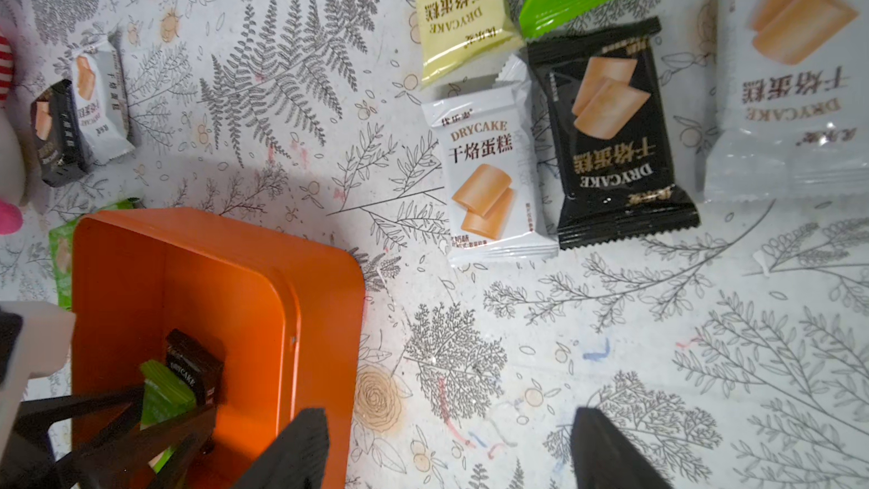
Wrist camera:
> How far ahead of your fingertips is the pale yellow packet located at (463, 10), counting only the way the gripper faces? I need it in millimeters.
136 mm
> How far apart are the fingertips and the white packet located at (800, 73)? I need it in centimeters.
16.2 cm
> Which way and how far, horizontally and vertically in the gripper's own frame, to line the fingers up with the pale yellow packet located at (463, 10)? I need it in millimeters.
5 mm to the right, 90 mm up
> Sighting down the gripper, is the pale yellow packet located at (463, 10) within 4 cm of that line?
no
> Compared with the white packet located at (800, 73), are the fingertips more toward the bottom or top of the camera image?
bottom
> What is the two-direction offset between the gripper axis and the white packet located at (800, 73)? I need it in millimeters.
123 mm to the right, 71 mm up
